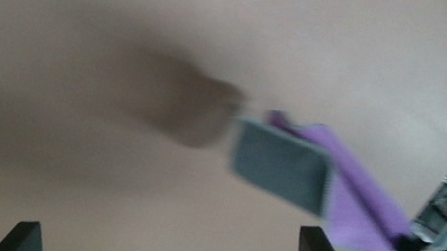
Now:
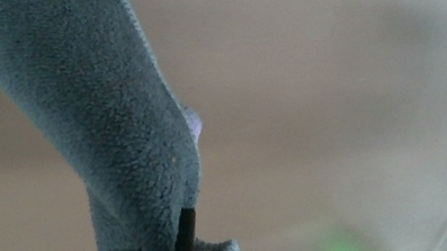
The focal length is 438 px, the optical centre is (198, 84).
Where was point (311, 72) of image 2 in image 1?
[17, 46]
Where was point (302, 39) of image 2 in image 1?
out of view
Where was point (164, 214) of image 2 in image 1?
on the gripper
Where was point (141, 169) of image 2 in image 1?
moved
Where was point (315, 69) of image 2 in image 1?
[25, 44]
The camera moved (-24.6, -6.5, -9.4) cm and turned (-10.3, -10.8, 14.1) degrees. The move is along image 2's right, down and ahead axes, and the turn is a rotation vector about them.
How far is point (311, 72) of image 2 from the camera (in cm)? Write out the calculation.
In image 1: (17, 46)
Lens distortion: small
Corrected for the turn = (17, 46) rotated by (10.3, 10.8, -14.1) degrees = (91, 4)
Disparity in x = 91 − 311 = -220 px
Pixels from centre = 91 − 198 = -107 px
Depth = (focal length × move right − pixels from centre × move ahead) ÷ disparity = (438 × (-24.6) − (-107) × (-9.4)) ÷ (-220) = (-10774.8 − 1005.8) ÷ (-220) = -11780.6 ÷ (-220) = 53.5 cm
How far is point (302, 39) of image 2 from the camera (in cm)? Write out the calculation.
In image 1: out of view, so can't triangulate
Depth ≈ 49.9 cm
